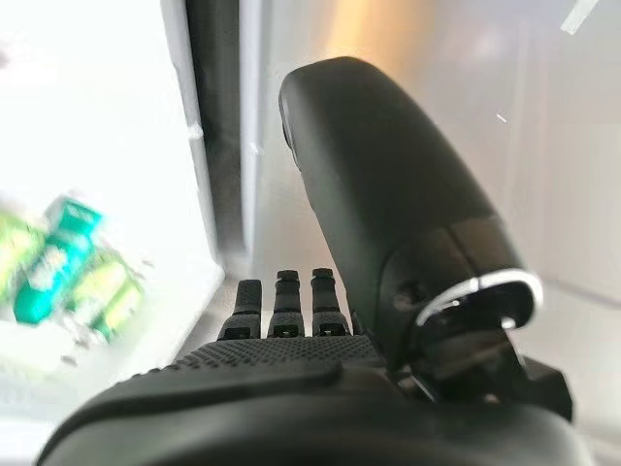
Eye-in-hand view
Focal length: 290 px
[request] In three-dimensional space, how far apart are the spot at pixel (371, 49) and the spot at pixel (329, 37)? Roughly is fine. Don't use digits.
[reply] four centimetres
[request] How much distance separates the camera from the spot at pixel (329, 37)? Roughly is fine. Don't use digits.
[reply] twenty-five centimetres
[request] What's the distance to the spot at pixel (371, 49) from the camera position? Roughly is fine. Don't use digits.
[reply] twenty-four centimetres
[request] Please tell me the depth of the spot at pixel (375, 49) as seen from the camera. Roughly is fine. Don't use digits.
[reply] twenty-four centimetres
